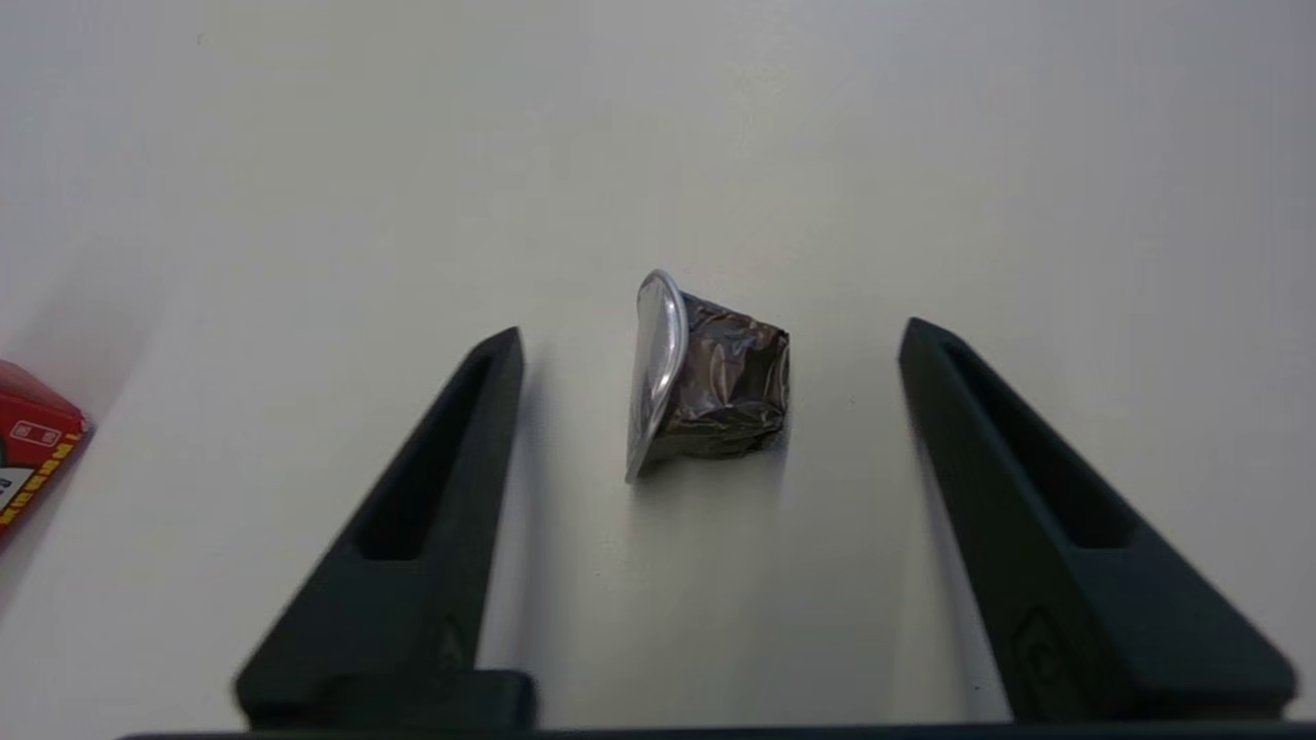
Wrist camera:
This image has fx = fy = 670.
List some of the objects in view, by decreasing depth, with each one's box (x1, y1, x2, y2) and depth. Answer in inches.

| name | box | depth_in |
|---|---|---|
| red box | [0, 361, 89, 539] | 5.2 |
| brown coffee capsule | [627, 270, 790, 482] | 4.3 |

